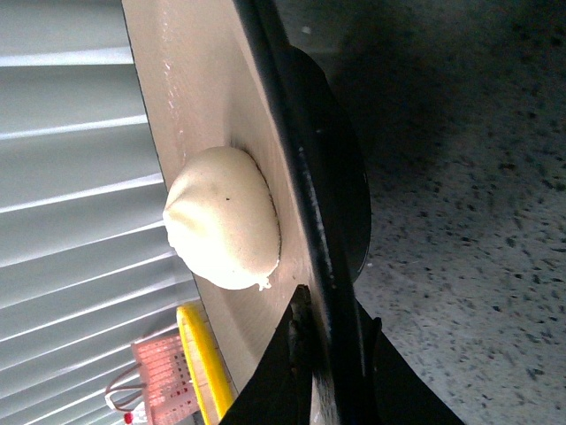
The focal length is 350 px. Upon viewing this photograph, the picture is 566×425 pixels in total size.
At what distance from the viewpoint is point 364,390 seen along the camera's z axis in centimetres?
6.4

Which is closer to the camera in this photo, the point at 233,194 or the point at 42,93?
the point at 233,194

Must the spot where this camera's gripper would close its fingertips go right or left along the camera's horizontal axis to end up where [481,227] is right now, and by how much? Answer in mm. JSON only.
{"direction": "right", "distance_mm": 54}

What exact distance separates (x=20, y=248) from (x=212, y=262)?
782 mm

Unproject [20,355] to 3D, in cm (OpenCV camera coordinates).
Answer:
(-73.0, 38.5, 97.0)

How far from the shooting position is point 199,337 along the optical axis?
331 millimetres

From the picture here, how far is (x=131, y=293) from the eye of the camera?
1.04 m

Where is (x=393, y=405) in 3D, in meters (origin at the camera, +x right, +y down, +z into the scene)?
(0.019, 0.032, 0.060)

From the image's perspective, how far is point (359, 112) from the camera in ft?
0.48

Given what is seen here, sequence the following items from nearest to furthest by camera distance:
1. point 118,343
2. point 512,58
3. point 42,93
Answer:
point 512,58 < point 42,93 < point 118,343

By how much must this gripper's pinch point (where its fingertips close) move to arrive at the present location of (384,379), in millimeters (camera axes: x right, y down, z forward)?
(11, 8, -36)

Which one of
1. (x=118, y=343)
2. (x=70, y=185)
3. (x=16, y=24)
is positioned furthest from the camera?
(x=118, y=343)

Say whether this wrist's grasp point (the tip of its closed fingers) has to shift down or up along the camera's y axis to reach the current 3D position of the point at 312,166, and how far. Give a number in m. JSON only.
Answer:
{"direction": "up", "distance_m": 0.030}

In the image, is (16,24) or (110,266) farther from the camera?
(110,266)

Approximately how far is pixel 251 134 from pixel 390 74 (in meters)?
0.06

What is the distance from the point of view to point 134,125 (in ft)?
2.35

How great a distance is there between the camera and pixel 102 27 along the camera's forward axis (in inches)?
20.46

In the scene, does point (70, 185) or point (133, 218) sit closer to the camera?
point (70, 185)

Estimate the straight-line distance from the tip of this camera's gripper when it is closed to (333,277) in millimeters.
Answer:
43

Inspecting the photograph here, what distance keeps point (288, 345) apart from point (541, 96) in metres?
0.08

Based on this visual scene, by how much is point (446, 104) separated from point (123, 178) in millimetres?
716

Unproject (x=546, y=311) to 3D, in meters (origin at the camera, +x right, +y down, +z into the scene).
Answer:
(0.073, 0.026, 0.097)

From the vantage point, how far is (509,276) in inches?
4.09

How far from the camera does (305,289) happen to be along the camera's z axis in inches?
3.74

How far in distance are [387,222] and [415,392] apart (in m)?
0.09

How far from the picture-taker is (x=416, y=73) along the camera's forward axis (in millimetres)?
116

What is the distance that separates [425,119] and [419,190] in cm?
2.5
